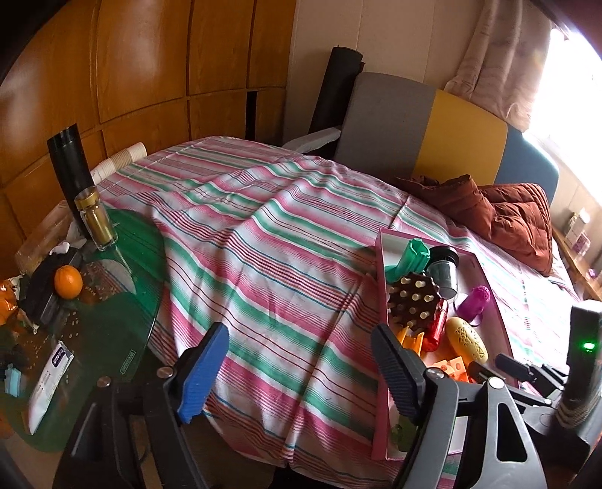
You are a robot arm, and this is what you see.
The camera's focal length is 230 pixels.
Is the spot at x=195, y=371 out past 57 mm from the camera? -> Yep
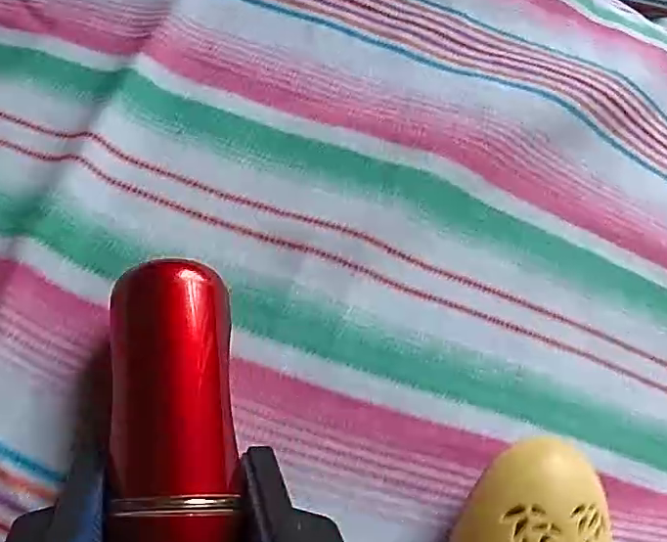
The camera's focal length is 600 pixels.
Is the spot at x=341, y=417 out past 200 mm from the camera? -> Nope
